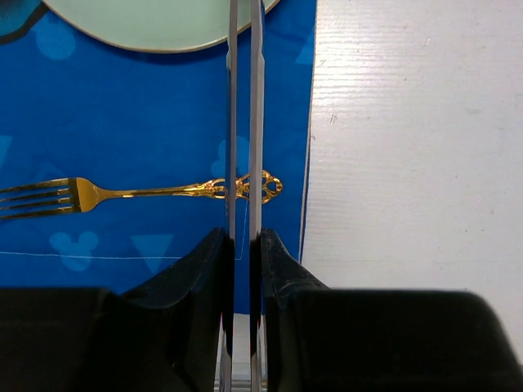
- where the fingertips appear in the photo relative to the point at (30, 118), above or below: below
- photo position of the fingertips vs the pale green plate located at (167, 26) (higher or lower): lower
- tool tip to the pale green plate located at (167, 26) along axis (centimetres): 13.6
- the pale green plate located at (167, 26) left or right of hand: left
